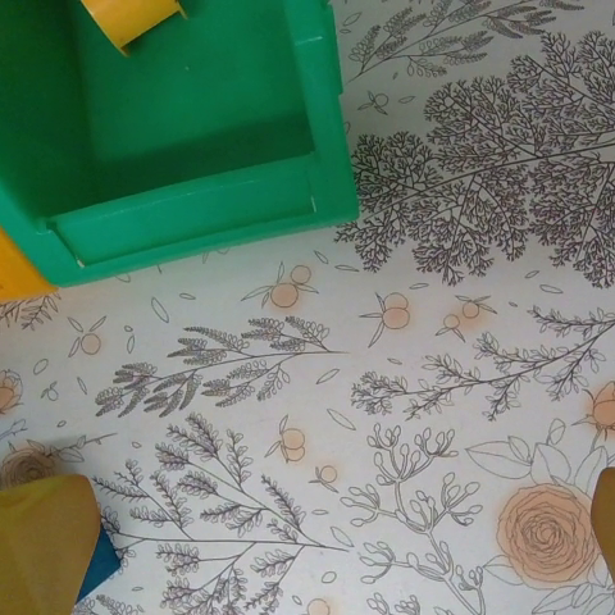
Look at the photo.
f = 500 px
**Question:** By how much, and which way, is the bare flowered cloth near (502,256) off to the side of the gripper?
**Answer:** Right by 2.6 inches.

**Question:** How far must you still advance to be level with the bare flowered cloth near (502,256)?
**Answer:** Approximately 4.9 inches.

